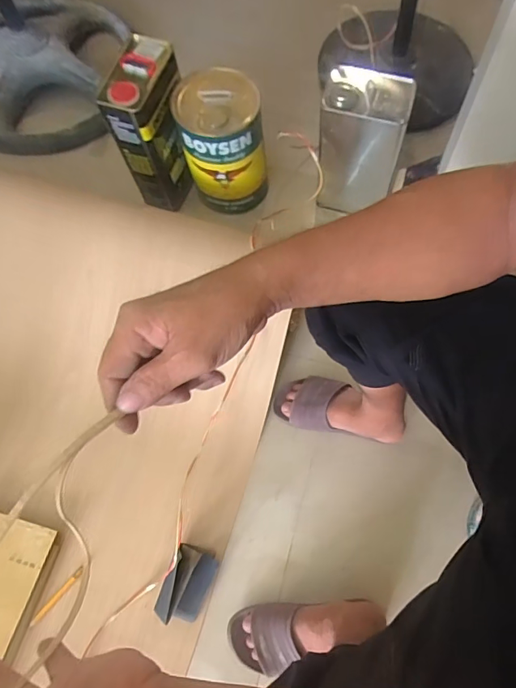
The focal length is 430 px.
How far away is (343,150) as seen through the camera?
2.921 feet

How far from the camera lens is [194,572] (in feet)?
2.28

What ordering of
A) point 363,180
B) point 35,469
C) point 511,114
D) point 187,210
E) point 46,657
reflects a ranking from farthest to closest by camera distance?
point 187,210 → point 363,180 → point 35,469 → point 511,114 → point 46,657

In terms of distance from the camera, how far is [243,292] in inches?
11.28

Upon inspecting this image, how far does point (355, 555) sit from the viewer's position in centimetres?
71.1

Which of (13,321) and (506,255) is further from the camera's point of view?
(13,321)

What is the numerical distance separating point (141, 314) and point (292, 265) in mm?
103

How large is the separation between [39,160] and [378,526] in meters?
1.16

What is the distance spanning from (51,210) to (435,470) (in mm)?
848

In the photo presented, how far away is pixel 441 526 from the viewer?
707 millimetres

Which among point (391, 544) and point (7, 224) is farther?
point (7, 224)

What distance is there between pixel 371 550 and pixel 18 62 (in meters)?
1.37

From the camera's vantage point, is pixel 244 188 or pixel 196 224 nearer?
pixel 196 224

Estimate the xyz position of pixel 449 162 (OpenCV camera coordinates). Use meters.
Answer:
(0.352, -0.317, 0.780)

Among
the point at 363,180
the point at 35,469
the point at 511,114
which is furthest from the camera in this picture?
the point at 363,180

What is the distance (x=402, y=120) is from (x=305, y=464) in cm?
64.3

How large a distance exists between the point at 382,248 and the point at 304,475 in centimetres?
57.4

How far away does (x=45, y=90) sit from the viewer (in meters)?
1.23

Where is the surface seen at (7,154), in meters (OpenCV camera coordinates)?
(-0.586, -0.439, 1.201)

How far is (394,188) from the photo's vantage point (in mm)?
990

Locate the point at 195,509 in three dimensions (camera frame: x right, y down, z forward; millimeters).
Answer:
(-104, 301, 747)

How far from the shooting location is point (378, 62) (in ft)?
3.82

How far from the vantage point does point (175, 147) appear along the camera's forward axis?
1.01 meters
